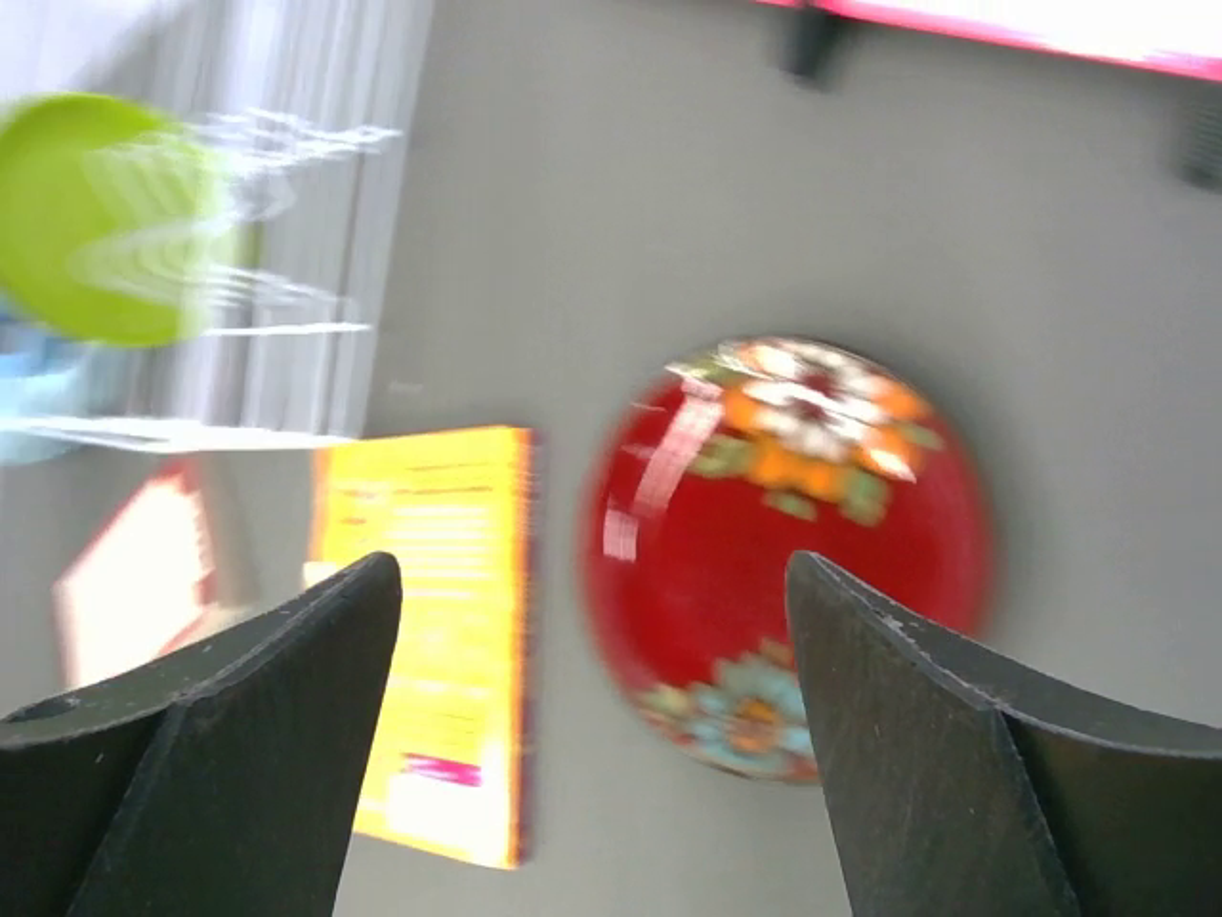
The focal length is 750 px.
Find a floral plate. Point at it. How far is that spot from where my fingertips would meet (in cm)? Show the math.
Where the fingertips would meet: at (592, 566), depth ≈ 14.9 cm
Floral plate: at (774, 447), depth ≈ 28.2 cm
Forward = object depth - fingertip depth = 28.2 - 14.9 = 13.3 cm
Right of the fingertips ≈ 6.5 cm
Down from the fingertips ≈ -2.7 cm
Straight-line distance = √(forward² + right² + down²) = √(13.3² + 6.5² + (-2.7)²) = 15.0 cm
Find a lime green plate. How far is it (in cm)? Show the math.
Pixel: (107, 247)
Edge pixels: (112, 98), (112, 344)
Size in the image = 344 - 98 = 246 px
Real size ≈ 14.8 cm
Depth = focal length × real size / size in the image = 750 × 14.8 / 246 = 45.1 cm
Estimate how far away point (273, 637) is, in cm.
9.7
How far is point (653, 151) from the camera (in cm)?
34.0
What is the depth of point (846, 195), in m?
0.288
